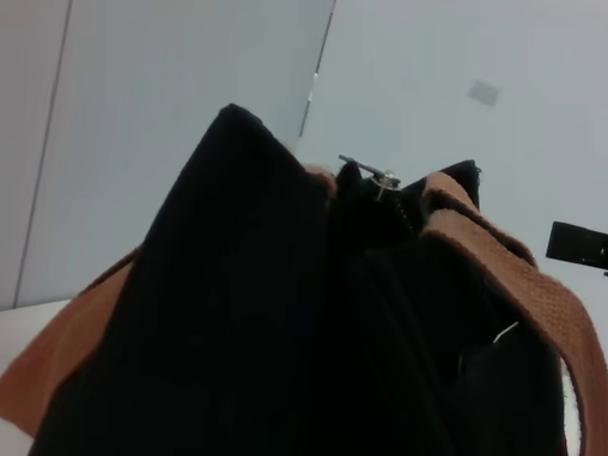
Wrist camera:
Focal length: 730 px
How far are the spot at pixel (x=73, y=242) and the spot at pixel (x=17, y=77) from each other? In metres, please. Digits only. 0.158
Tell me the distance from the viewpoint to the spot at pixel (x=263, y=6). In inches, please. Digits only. 29.1
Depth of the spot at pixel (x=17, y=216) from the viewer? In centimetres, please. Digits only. 54.0
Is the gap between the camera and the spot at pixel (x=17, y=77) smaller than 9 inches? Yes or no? No
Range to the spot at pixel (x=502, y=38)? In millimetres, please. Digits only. 795
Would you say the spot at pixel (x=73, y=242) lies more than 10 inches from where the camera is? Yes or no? Yes
